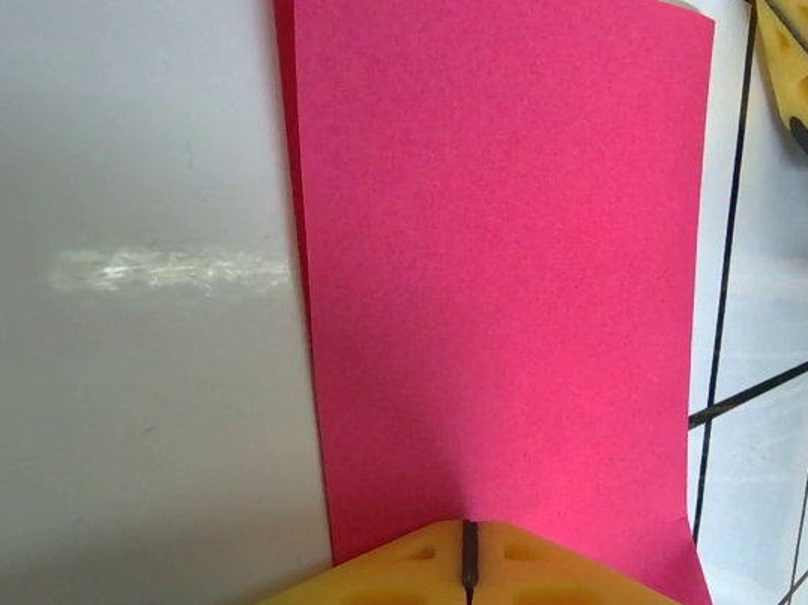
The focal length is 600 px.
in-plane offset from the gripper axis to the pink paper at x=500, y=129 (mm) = 4 to the right and 61 up
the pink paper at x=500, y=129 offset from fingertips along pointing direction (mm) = 22
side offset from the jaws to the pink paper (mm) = 4 to the right
